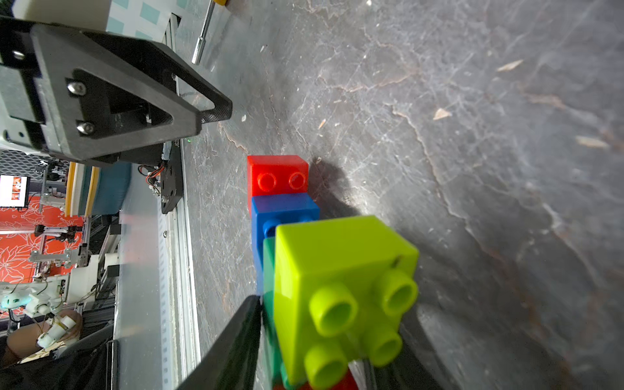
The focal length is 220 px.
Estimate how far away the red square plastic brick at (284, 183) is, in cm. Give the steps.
Actual size ≈ 3.2 cm
Opposite edges: (248, 184), (308, 183)
Apparent size = sqrt((308 - 248)^2 + (184 - 183)^2) = 60 px
Depth = focal length * actual size / apparent size = 220 * 3.2 / 60 = 11.7 cm
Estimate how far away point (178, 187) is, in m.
0.307
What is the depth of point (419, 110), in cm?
9.7
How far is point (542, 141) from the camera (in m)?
0.070
